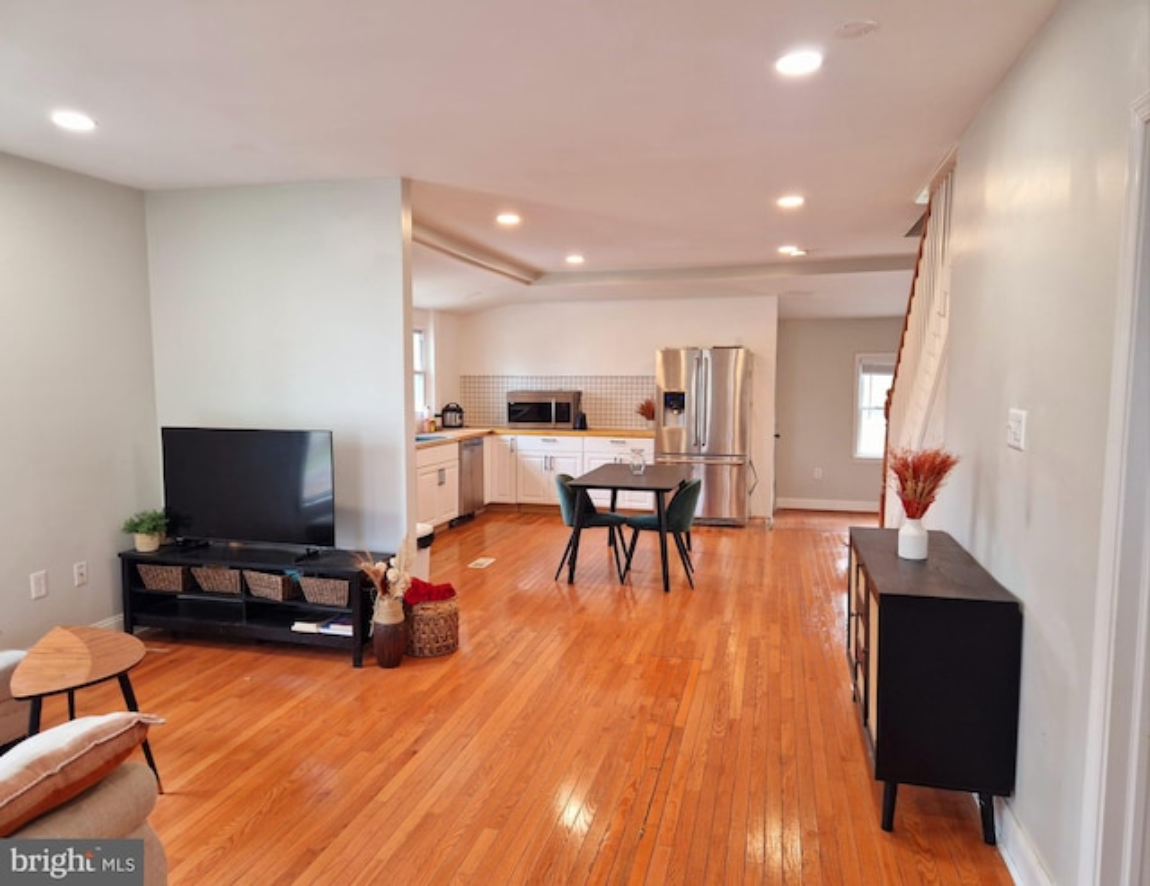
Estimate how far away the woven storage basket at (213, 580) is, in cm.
390.4
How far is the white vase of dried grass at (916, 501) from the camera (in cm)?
256.6
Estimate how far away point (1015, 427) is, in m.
2.201
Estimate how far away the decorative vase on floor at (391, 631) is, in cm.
359.6
